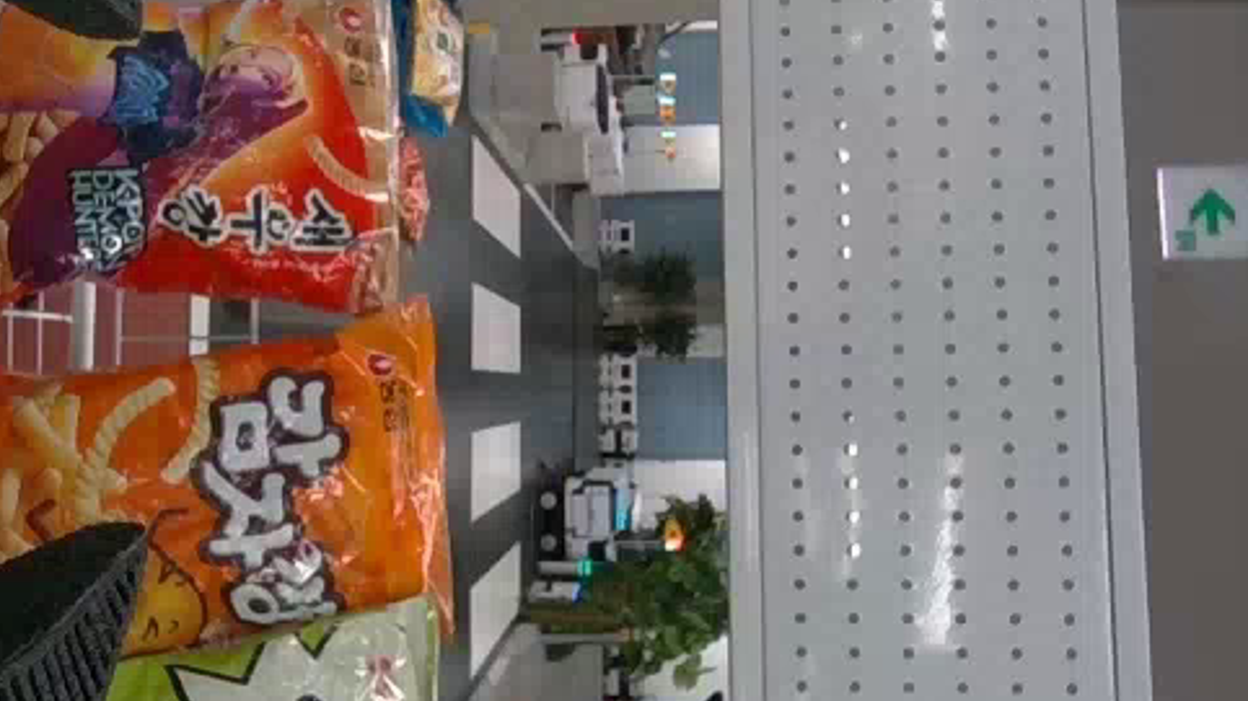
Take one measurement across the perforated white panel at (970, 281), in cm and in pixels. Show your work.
Actual size ≈ 18.7 cm
Endpoints: (727, 287), (1131, 278)
Size in pixels = sqrt((1131 - 727)^2 + (287 - 278)^2) = 404 px
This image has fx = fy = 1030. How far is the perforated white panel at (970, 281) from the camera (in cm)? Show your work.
Depth = focal length * actual size / size in pixels = 1030 * 18.7 / 404 = 47.7 cm
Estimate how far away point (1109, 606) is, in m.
0.46
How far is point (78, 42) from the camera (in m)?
0.45
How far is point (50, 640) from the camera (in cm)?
12.7
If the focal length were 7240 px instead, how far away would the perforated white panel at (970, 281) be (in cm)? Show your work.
Depth = focal length * actual size / size in pixels = 7240 * 18.7 / 404 = 335.1 cm
